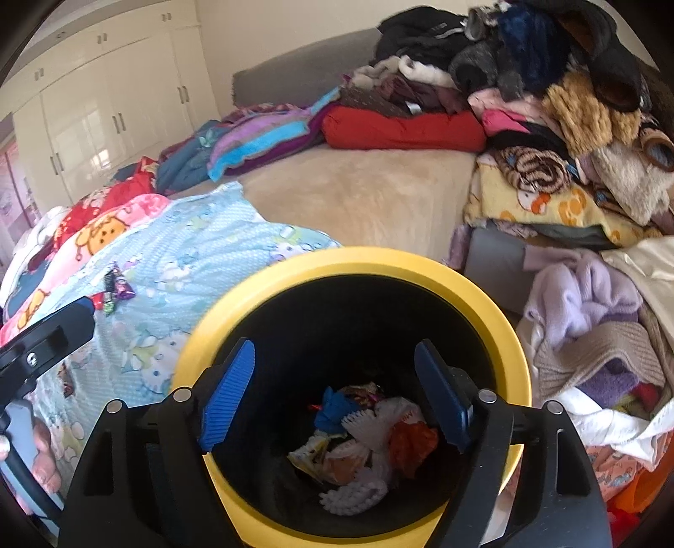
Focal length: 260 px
What distance is the surface at (x=319, y=152) from the camera at? A rough figure will do.
=> 77 cm
Is the surface at (x=300, y=79) more in the foreground than the surface at (x=492, y=242)? Reply YES or NO.
=> NO
Give me the range from the camera to the surface at (x=160, y=143). A rough figure will do.
=> 205 cm
